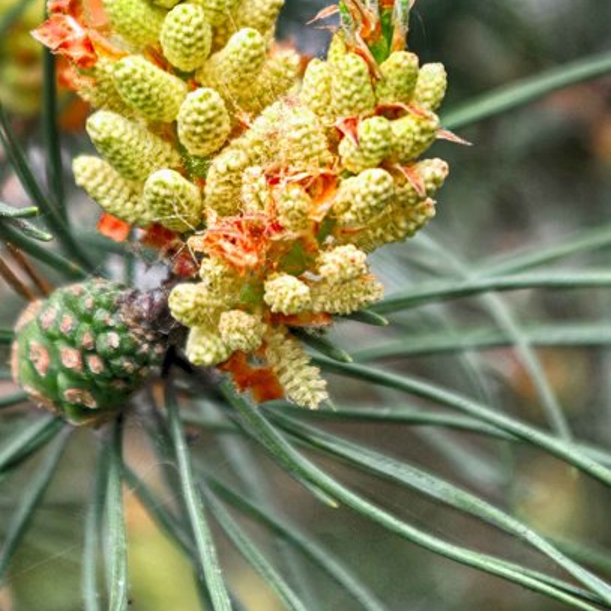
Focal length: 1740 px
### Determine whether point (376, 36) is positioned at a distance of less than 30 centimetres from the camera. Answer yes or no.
Yes

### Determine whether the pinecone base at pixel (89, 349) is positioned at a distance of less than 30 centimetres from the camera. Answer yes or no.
Yes

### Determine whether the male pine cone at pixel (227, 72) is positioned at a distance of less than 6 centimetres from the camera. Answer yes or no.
No

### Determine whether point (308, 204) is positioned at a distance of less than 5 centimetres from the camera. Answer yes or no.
No

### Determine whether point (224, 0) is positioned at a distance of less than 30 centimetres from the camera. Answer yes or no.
Yes

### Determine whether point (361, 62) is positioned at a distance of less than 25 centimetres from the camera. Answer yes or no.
Yes

